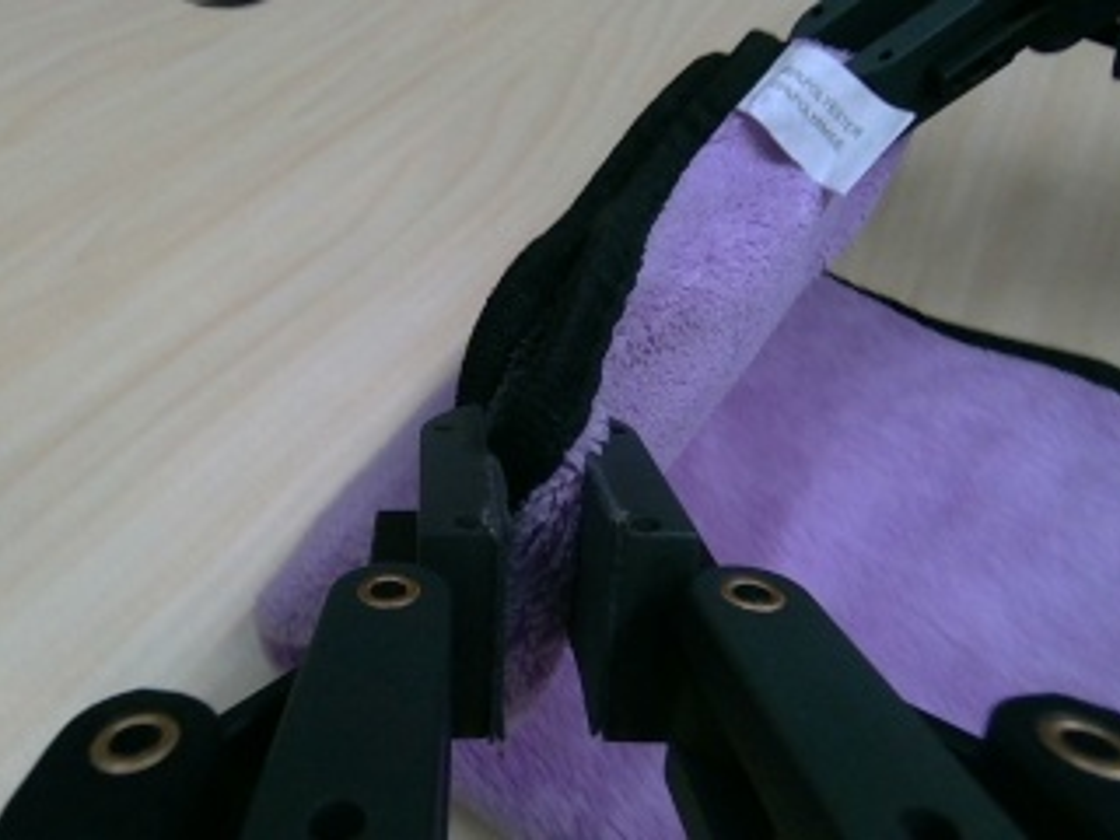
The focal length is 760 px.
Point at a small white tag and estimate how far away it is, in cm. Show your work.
Location: (820, 117)
Opposite edges: (775, 66), (876, 158)
Size in pixels = √((876 − 775)² + (158 − 66)²) = 137 px
Physical size ≈ 3.0 cm
Distance from the camera = focal length × physical size / size in pixels = 760 × 3.0 / 137 = 16.6 cm
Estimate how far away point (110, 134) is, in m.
0.277
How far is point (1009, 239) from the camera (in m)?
0.279
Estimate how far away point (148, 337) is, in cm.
22.1
